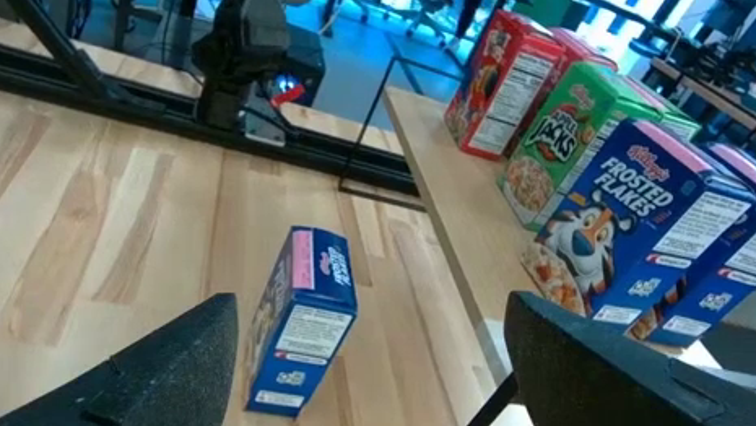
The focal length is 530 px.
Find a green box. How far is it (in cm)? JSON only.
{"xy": [592, 101], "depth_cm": 38.7}
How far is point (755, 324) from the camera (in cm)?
279.1
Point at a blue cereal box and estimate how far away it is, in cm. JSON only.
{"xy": [651, 204], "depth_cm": 29.4}
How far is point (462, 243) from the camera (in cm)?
37.6
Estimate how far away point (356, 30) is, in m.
4.12
